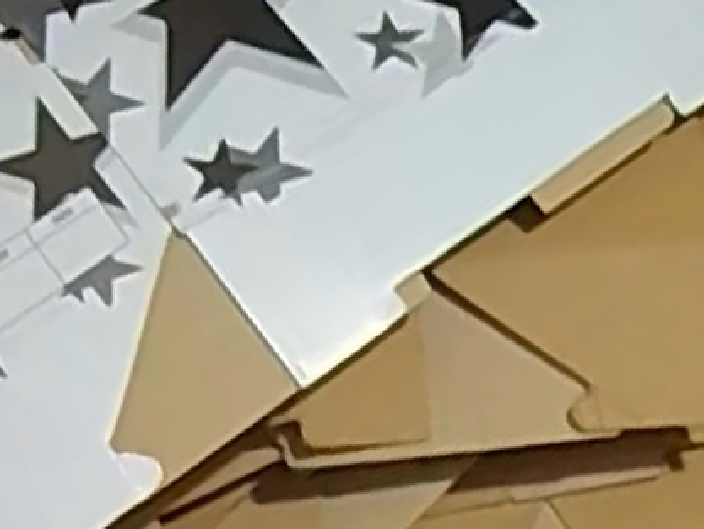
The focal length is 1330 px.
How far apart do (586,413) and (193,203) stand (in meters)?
0.190

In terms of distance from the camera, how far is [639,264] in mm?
600

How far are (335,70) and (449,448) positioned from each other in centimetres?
17.4

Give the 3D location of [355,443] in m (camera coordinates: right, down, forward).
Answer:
(0.001, 0.077, 0.576)

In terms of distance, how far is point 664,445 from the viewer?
62.8 centimetres

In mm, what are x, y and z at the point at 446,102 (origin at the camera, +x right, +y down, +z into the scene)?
(41, -71, 591)

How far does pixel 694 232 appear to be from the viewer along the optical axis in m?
0.614

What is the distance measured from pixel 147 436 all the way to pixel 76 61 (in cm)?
16.8

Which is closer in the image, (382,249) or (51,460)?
(51,460)

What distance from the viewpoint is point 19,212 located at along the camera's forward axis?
0.547m

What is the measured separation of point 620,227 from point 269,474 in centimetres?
19.2

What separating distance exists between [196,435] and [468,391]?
0.400ft

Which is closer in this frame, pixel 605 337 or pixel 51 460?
pixel 51 460

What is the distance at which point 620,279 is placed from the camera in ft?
1.954

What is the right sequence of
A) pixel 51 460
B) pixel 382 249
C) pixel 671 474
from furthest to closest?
pixel 671 474
pixel 382 249
pixel 51 460

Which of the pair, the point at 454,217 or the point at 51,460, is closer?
the point at 51,460

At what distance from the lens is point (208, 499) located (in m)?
0.599

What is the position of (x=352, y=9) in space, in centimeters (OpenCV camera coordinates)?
(0.0, -11.4, 60.0)

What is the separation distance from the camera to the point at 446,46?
60.6 cm

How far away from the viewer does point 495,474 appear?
0.625 meters

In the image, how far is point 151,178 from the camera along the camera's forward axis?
560mm

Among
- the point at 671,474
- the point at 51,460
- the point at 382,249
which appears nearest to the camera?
the point at 51,460

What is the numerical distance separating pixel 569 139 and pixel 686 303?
8.9cm
